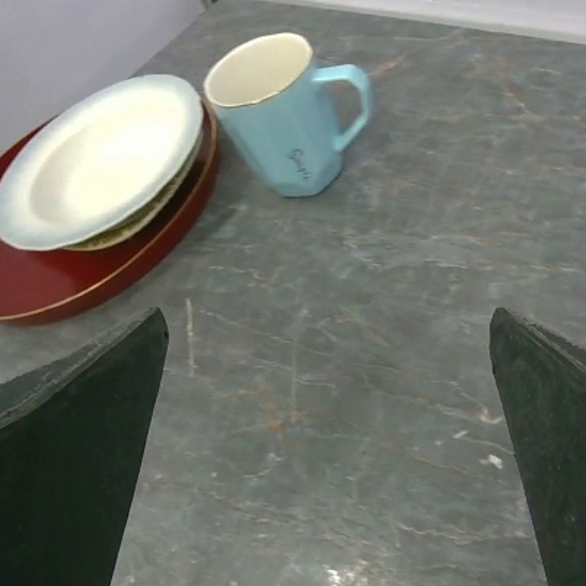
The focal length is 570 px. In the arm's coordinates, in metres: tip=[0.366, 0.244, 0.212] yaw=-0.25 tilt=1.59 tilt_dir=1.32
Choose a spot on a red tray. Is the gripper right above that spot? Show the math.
Red tray: pixel (61, 273)
Where the gripper would land: (440, 531)
Gap right in the picture ≈ -0.306 m
Gap up in the picture ≈ 0.235 m
Picture right, in the arm's axes = (cos(yaw), sin(yaw)) = (cos(-0.25), sin(-0.25)) = (0.969, -0.247)
Picture up, in the arm's axes = (-sin(yaw), cos(yaw)) = (0.247, 0.969)
Move = gap right · picture right + gap up · picture up = -0.306 · (0.969, -0.247) + 0.235 · (0.247, 0.969) = (-0.238, 0.303) m
Goal = tip + move = (0.366, 0.244) + (-0.238, 0.303) = (0.128, 0.547) m
Distance to move = √((-0.238)² + 0.303²) = 0.385 m
Lined up (within 0.02 m)? 0.385 ≥ 0.02, so no
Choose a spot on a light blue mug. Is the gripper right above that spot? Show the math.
Light blue mug: pixel (287, 112)
Where the gripper would land: (440, 531)
Gap right in the picture ≈ -0.059 m
Gap up in the picture ≈ 0.248 m
Picture right, in the arm's axes = (cos(yaw), sin(yaw)) = (cos(-0.25), sin(-0.25)) = (0.969, -0.247)
Picture up, in the arm's axes = (-sin(yaw), cos(yaw)) = (0.247, 0.969)
Move = gap right · picture right + gap up · picture up = -0.059 · (0.969, -0.247) + 0.248 · (0.247, 0.969) = (0.004, 0.255) m
Goal = tip + move = (0.366, 0.244) + (0.004, 0.255) = (0.370, 0.499) m
Distance to move = √(0.004² + 0.255²) = 0.255 m
Lined up (within 0.02 m)? 0.255 ≥ 0.02, so no
